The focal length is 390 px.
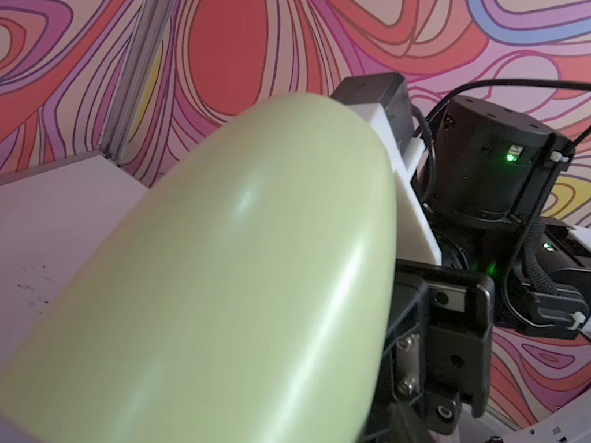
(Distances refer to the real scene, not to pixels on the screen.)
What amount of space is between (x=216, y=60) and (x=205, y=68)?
27 mm

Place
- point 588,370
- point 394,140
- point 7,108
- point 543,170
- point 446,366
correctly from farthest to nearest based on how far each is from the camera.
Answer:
point 588,370 → point 7,108 → point 543,170 → point 446,366 → point 394,140

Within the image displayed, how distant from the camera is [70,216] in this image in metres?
0.592

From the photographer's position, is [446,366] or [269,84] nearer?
[446,366]

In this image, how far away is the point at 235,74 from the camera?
696mm

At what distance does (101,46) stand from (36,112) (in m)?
0.143

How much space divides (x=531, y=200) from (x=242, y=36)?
0.580 m

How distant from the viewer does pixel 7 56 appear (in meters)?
0.512

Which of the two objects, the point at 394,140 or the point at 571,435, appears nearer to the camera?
the point at 394,140

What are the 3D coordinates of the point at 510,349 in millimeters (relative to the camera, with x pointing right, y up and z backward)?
(406, -224, -727)

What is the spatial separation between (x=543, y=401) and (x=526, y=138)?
0.745 meters

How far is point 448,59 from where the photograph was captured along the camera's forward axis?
589 millimetres

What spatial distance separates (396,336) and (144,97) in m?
0.743

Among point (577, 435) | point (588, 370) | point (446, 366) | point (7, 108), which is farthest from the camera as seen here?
point (588, 370)

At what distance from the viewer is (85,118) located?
704 mm

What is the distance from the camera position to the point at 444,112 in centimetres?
22.4

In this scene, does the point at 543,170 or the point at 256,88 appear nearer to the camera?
the point at 543,170

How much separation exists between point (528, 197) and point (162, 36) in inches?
27.09

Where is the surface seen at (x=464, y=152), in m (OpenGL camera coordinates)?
(0.093, 0.036, -0.210)

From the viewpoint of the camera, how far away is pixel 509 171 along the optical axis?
208mm

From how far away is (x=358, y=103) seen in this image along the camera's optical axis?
5.83 inches

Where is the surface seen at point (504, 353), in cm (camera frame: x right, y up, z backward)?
(39.7, -23.2, -73.2)

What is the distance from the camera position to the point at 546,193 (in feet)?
0.722
